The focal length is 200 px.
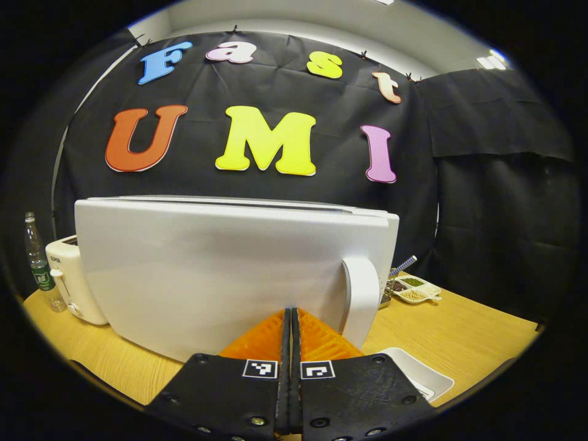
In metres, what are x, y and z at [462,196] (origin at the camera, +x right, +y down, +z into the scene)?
(0.791, -0.131, 0.660)

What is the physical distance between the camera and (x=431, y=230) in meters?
0.807

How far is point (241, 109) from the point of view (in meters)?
0.568

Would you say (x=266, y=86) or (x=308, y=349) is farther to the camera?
(x=266, y=86)

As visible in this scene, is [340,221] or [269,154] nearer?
[340,221]

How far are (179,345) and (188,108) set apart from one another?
74.3 cm

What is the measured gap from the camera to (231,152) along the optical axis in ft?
1.877

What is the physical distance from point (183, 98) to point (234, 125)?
25.6cm

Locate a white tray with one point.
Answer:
(419, 373)

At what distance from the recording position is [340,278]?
0.140m

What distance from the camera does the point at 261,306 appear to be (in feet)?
0.438

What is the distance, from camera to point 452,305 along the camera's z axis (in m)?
0.325

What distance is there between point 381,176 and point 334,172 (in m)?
0.210

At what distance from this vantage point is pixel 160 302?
0.396 ft

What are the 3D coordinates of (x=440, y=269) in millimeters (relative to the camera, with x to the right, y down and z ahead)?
(739, 280, 760)

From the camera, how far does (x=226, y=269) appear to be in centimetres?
12.5

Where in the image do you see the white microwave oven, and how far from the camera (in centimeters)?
(226, 270), 12.5 centimeters

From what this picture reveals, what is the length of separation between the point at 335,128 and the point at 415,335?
2.543 ft

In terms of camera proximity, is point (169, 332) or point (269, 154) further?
point (269, 154)
